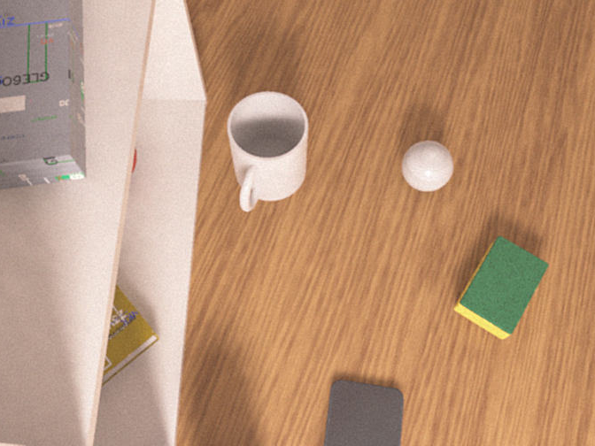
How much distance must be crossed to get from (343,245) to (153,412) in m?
0.263

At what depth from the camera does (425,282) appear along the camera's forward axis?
634 millimetres

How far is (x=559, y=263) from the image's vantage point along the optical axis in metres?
0.645

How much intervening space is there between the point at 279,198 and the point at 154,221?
143 millimetres

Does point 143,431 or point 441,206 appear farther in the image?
point 441,206

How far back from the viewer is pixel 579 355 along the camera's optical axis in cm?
60.5

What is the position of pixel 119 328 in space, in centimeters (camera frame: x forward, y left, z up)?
(57.6, 17.6, -10.5)

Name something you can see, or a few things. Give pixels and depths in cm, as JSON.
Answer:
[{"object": "sponge", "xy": [501, 288], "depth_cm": 60.3}, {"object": "mug", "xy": [267, 137], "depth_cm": 69.6}, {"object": "ball", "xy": [427, 165], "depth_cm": 63.1}]

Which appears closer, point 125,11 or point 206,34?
point 125,11

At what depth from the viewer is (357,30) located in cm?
77.1

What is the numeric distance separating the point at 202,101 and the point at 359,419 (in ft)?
1.344

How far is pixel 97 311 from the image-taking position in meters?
0.348

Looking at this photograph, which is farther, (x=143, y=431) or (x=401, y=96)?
(x=401, y=96)

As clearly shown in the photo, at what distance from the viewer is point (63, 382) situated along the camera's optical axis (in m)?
0.331

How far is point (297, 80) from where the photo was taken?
0.738 metres

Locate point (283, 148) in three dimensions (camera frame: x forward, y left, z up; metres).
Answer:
(0.694, 0.016, 0.089)

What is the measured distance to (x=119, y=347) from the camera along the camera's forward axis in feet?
1.867

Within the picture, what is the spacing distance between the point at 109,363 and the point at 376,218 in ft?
1.061
